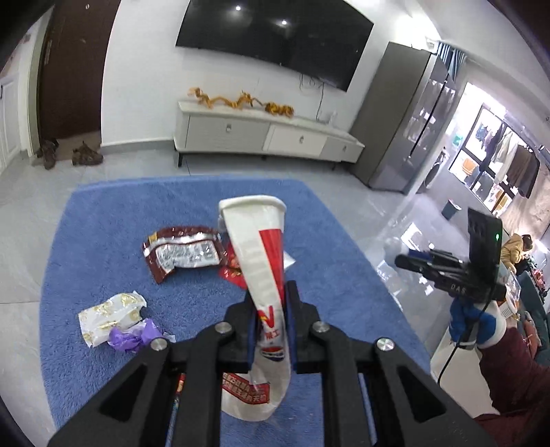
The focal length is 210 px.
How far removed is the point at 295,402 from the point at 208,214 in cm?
33.3

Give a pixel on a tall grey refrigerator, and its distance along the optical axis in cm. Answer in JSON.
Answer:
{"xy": [406, 124], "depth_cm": 151.3}

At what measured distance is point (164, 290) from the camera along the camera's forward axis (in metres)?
0.247

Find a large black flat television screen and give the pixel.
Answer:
(275,37)

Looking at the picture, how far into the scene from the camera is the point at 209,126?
117.7cm

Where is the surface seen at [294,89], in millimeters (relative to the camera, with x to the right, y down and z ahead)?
(190, -1203, 1489)

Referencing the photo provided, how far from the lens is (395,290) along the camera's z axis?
105.5 cm

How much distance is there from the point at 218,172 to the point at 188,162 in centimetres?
24.5

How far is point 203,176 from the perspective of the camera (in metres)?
0.455

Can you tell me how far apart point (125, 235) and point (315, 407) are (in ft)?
1.209

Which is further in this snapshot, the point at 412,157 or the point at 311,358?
the point at 412,157

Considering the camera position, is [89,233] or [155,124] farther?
[155,124]

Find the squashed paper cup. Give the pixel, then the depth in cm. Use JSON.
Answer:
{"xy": [256, 250], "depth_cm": 10.0}

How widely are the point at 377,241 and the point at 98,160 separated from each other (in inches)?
81.70

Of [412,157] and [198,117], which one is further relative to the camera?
[412,157]

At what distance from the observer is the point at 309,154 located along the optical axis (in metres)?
1.757

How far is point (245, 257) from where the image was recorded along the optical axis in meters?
0.098

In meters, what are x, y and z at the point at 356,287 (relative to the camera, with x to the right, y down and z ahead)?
(0.156, 0.103, 0.358)

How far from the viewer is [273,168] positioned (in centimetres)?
164.2

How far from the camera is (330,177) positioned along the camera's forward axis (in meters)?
1.890
